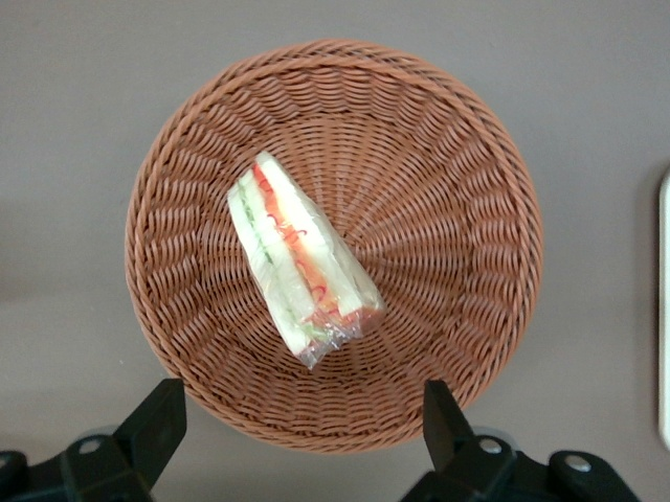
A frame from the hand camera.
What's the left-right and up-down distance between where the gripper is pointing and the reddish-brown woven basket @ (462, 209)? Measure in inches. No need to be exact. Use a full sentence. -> Depth aside, aligning with the reddish-brown woven basket needs a move of 4 inches right and 2 inches up.
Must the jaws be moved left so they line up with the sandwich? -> yes
